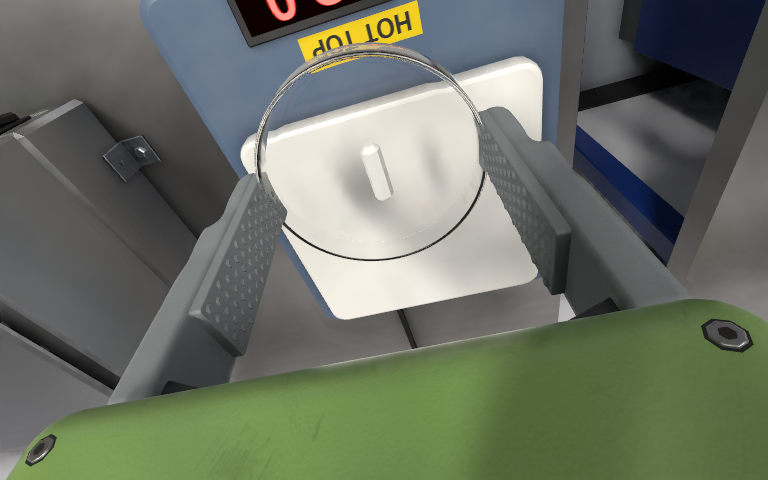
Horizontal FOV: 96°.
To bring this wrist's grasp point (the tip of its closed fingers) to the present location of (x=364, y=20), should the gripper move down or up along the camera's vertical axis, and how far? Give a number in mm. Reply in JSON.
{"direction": "up", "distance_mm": 73}

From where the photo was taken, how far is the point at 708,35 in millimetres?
751

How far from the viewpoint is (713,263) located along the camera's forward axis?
41.4 centimetres

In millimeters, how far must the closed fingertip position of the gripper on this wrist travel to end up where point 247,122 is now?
97

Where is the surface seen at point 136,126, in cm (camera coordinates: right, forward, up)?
(-19.9, 28.1, 9.1)

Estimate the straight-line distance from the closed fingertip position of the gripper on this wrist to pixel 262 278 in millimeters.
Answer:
63

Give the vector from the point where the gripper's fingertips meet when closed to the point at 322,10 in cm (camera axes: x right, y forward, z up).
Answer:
(-2.4, 1.9, 7.5)

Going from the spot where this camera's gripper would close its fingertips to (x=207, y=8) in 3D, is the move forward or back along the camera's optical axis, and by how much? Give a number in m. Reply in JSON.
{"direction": "forward", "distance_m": 0.019}

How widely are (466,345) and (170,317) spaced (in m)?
0.075

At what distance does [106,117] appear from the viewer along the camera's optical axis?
27.5 centimetres

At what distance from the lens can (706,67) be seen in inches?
30.47

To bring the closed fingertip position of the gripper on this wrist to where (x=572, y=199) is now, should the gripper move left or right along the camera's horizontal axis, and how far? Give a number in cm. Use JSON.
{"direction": "right", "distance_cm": 4.8}

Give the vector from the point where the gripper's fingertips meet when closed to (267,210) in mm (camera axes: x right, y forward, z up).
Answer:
(-41, -7, -20)

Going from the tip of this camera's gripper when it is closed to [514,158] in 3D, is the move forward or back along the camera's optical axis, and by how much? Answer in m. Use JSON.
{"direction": "back", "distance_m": 0.044}

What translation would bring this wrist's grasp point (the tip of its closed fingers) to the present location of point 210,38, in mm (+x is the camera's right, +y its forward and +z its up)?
(-80, 26, 66)

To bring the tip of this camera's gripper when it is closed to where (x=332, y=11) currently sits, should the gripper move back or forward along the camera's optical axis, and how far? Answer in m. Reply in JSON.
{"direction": "forward", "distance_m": 0.020}

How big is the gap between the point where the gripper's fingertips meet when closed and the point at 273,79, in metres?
0.085

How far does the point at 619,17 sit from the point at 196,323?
4.518 feet

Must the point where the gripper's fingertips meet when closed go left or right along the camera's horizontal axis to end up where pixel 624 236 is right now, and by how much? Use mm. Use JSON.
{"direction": "right", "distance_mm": 52}

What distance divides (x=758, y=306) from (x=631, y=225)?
0.260 meters
